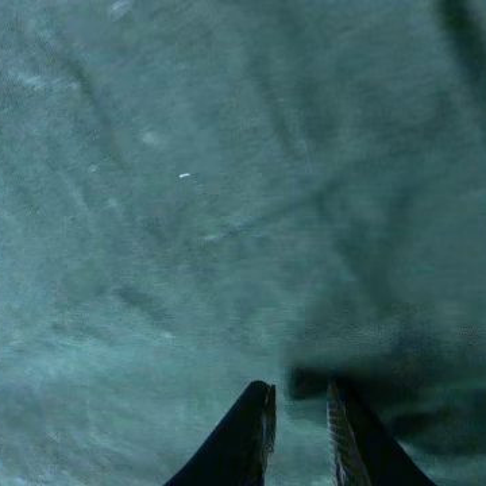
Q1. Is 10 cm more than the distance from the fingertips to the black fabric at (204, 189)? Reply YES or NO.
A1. YES

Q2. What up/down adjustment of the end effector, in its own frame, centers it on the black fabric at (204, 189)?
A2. up: 4.0 cm

